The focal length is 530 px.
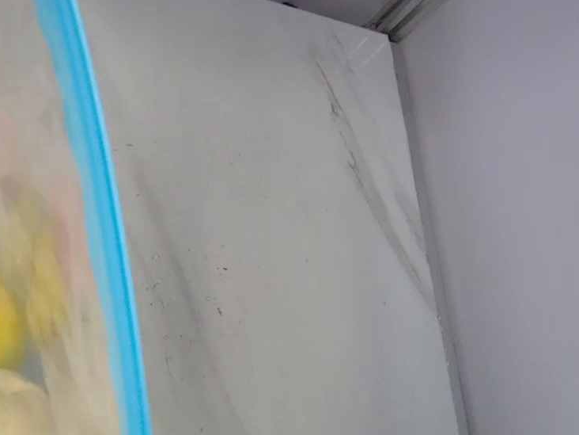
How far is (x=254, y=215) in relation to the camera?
1.609 feet

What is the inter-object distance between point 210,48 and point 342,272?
0.239 m

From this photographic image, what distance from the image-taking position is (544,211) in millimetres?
536

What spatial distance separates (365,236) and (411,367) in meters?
0.116

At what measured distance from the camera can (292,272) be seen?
491 mm

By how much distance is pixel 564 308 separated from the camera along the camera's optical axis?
1.668 ft

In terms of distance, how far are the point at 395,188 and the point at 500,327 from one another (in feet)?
0.494

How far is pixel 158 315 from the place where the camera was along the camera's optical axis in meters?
0.406

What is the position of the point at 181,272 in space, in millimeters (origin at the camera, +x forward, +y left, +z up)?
(431, 90, -42)

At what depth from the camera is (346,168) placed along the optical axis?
0.571 meters

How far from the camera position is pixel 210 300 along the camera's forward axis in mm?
436

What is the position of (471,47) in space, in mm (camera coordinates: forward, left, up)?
(631, -175, 164)

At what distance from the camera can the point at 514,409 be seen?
52.6 cm

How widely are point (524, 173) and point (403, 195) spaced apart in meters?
0.101

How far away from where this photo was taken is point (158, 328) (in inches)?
15.85

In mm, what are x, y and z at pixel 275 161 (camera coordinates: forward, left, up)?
(525, 19, 50)
